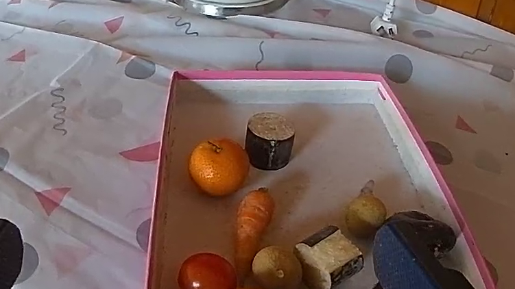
Were the photo printed and hung upside down on a wall, which of the small carrot at 255,209 or the dark cut cylinder at 270,135 would be seen nearer the ceiling?
Answer:
the small carrot
A scanner reads this picture one horizontal line at a time, beginning with the bottom line. Which of the red tomato at 206,274 or the dark cut cylinder at 270,135 does it reach first?
Answer:
the red tomato
Viewing this photo on a small screen that starts at the top and scrolls down, which of the small carrot at 255,209 or the red tomato at 206,274 comes into view first?
Answer:
the small carrot
